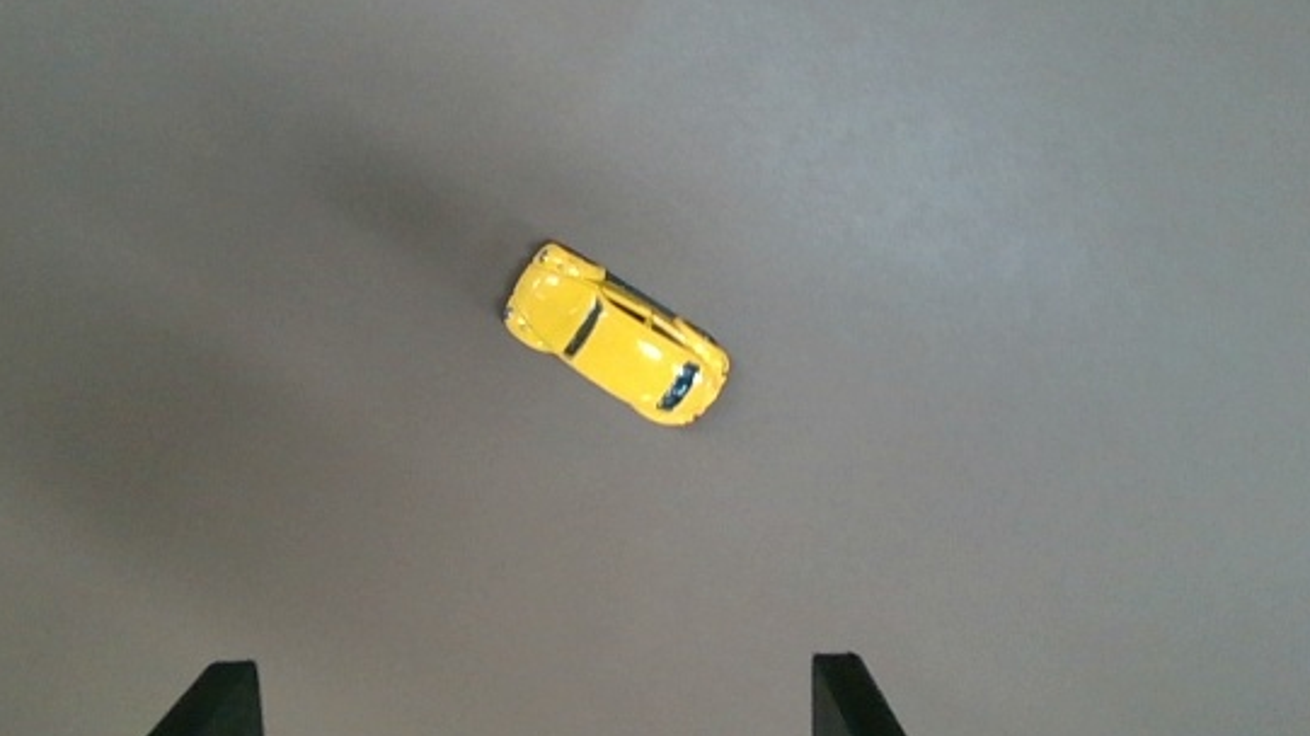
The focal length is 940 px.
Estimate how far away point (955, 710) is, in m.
0.461
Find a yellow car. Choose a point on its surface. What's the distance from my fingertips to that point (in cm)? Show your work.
Where the fingertips would meet: at (540, 669), depth ≈ 16.4 cm
Yellow car: at (572, 311), depth ≈ 39.9 cm
Forward = object depth - fingertip depth = 39.9 - 16.4 = 23.5 cm
Right of the fingertips ≈ -0.2 cm
Down from the fingertips ≈ -6.7 cm
Straight-line distance = sqrt(forward^2 + right^2 + down^2) = sqrt(23.5^2 + (-0.2)^2 + (-6.7)^2) = 24.4 cm
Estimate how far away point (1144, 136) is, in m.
0.398
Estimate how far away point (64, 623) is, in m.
0.495
